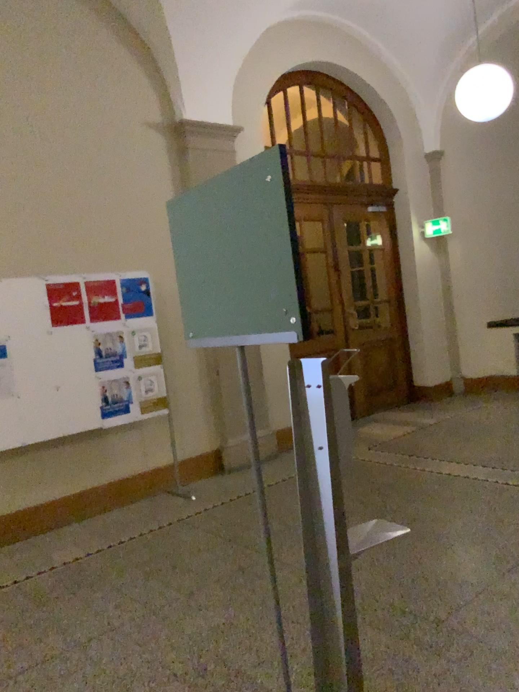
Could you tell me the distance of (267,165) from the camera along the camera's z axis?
1216 mm

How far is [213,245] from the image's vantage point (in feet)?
4.60

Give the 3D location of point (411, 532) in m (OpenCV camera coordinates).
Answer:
(0.94, 1.19, 3.55)

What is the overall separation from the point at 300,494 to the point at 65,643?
1.88 meters

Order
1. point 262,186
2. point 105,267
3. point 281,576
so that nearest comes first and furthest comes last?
point 262,186, point 281,576, point 105,267

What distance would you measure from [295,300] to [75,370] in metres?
3.59

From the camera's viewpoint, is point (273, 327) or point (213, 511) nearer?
point (273, 327)

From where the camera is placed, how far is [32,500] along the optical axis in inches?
176

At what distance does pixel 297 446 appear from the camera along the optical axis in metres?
1.62

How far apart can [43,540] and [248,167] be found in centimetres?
377

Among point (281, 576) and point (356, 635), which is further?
point (281, 576)

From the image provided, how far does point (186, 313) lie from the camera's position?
1563 mm

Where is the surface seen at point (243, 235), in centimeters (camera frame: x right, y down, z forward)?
(-3, -23, 129)

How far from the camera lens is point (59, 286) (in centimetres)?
439

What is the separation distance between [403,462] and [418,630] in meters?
2.46

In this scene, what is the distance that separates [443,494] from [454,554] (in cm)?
94

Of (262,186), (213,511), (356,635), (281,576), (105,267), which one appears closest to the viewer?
(262,186)

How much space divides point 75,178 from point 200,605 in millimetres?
3554

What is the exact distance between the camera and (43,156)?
4664 mm

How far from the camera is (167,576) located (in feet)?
11.1

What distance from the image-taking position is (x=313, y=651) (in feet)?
7.43

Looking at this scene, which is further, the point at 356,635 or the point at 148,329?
the point at 148,329

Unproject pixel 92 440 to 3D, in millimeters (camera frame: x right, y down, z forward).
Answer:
(-1361, 836, 4738)
